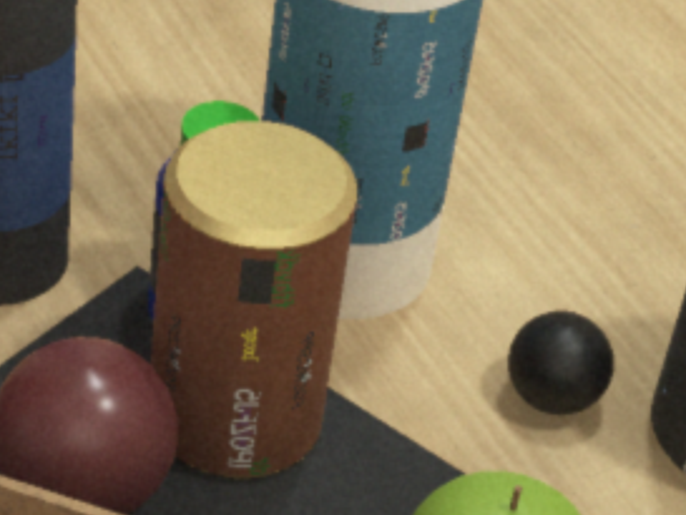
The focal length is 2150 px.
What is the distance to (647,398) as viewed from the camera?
852 mm

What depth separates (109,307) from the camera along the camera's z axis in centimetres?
85.5

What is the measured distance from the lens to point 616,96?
995 mm

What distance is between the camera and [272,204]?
724 millimetres

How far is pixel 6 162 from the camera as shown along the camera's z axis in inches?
31.50
